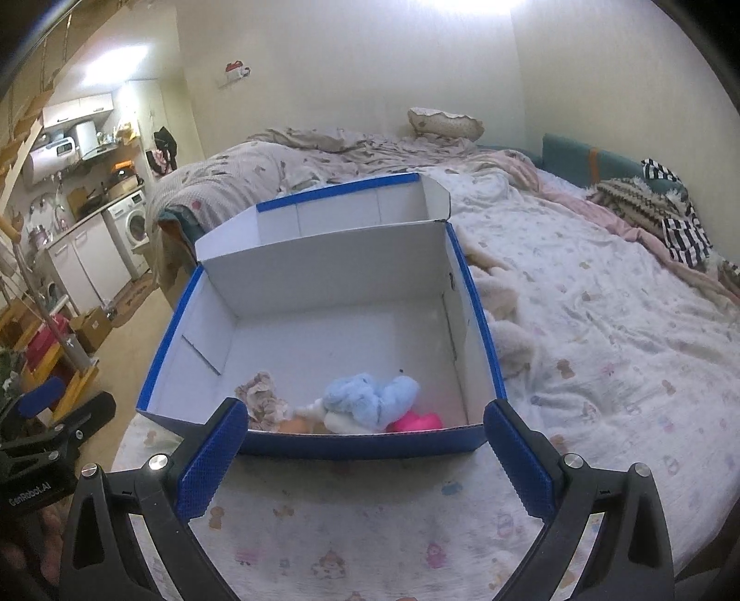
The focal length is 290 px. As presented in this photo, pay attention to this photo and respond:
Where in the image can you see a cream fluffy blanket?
(504, 319)

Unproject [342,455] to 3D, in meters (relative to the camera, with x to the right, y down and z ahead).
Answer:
(-0.023, 0.126, 0.246)

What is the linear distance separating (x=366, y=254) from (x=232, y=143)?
1699mm

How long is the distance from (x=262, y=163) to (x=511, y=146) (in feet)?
4.90

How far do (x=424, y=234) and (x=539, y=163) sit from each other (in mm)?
1452

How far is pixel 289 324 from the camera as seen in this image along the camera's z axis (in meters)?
0.41

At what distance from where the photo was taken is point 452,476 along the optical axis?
0.24m

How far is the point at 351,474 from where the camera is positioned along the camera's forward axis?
0.843 feet

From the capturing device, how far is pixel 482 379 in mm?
218

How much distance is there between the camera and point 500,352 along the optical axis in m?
0.29

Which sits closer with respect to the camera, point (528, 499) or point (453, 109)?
point (528, 499)

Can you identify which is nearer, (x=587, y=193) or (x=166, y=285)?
(x=166, y=285)

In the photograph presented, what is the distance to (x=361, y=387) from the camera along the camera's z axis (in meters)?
0.26

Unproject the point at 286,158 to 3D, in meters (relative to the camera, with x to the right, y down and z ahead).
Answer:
(-0.365, -0.730, 1.092)

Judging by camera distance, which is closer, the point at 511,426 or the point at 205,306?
the point at 511,426

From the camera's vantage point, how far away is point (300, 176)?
105.8 centimetres

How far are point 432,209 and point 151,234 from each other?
82.9 cm

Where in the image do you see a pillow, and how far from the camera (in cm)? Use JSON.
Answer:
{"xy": [446, 123], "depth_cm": 121.5}

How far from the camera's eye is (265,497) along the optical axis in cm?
24.1
